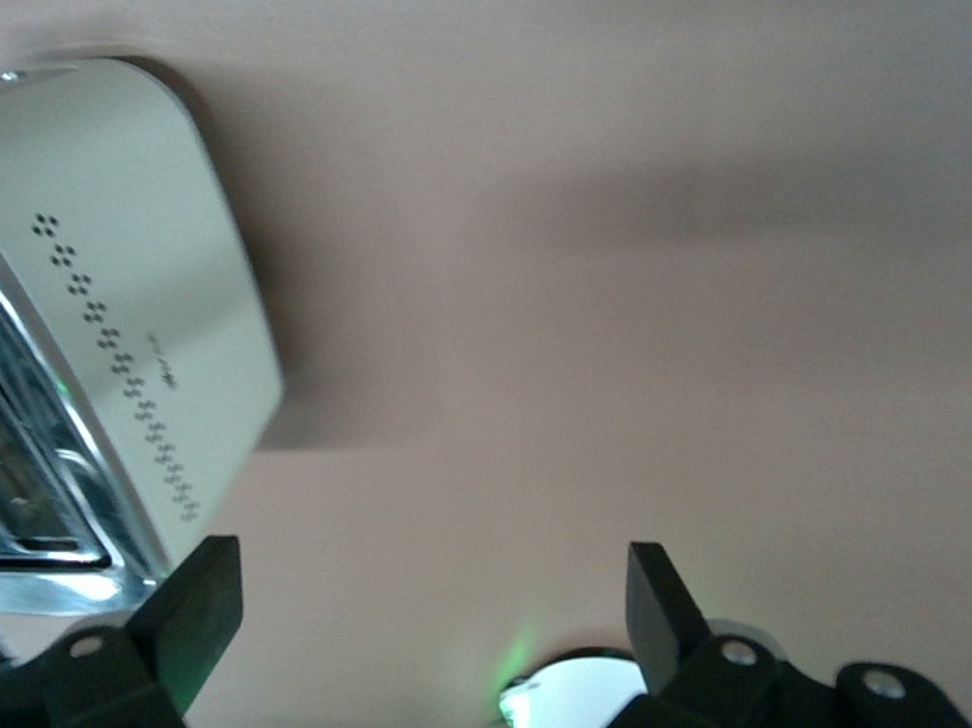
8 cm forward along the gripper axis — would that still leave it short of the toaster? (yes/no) yes
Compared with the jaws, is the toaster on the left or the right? left
